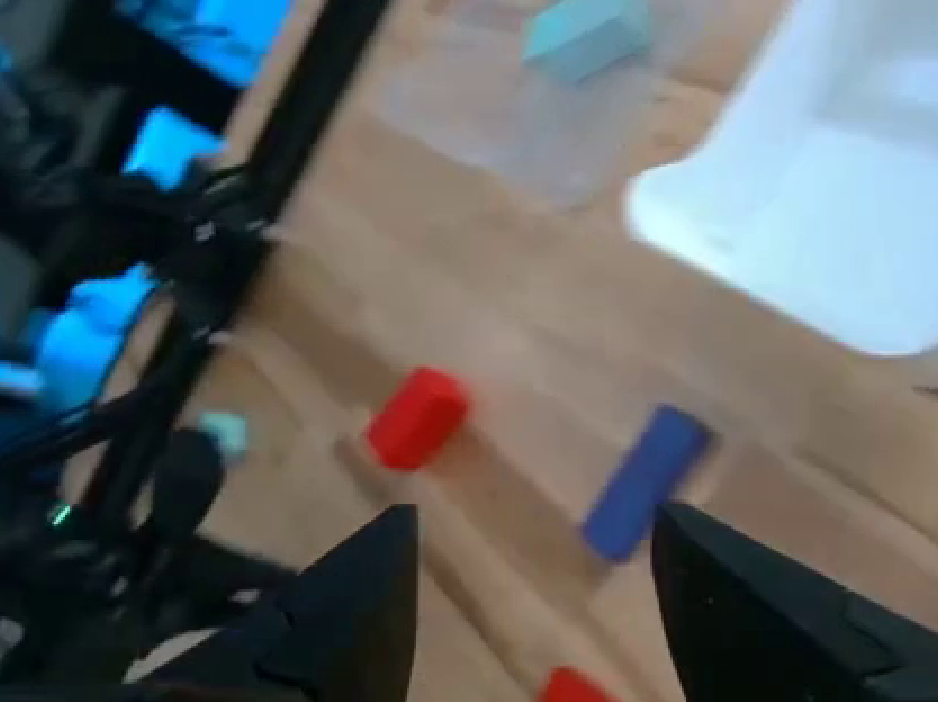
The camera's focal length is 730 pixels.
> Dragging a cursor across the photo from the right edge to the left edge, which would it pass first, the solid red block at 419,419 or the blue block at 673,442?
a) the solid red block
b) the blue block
b) the blue block
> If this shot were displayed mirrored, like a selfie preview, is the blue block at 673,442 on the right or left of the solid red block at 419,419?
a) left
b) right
a) left
